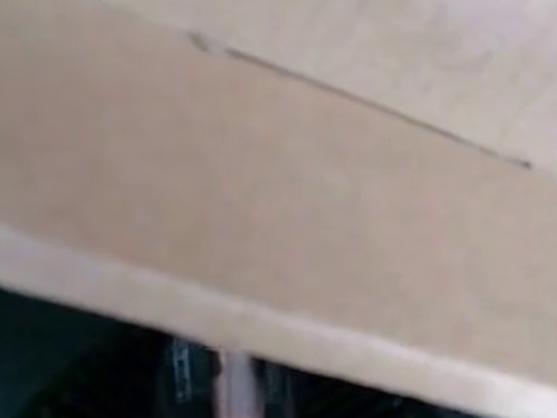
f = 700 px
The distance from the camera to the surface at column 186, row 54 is 8.7 centimeters.
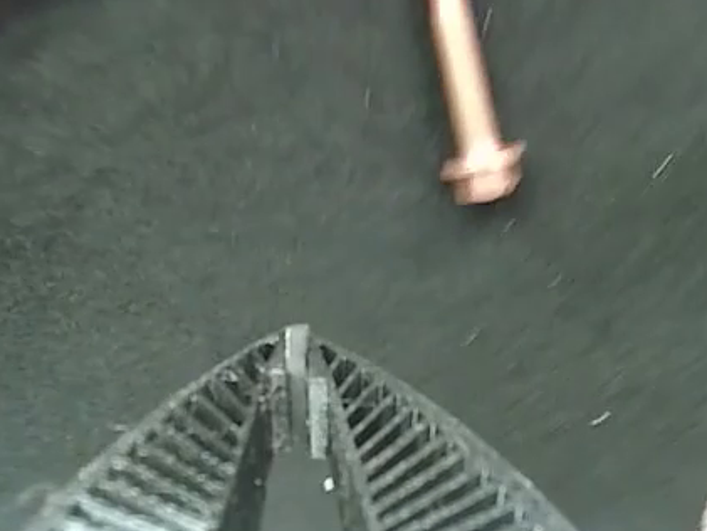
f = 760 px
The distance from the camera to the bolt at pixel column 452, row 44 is 18.4 centimeters.
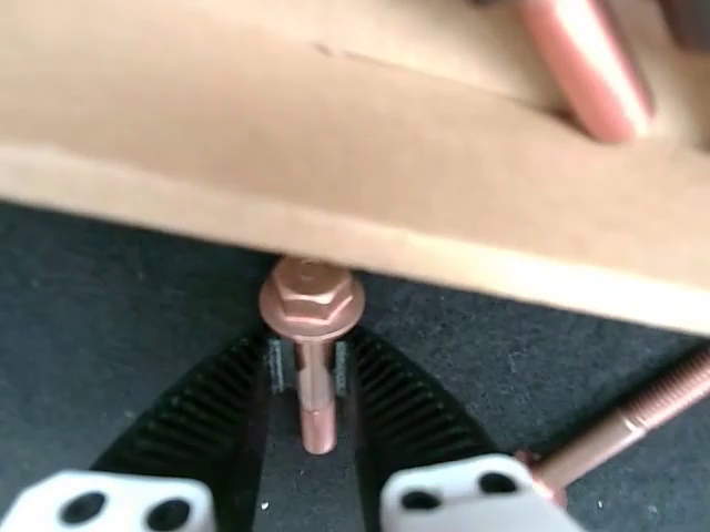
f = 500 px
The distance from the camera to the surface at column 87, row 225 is 11.2 centimeters.
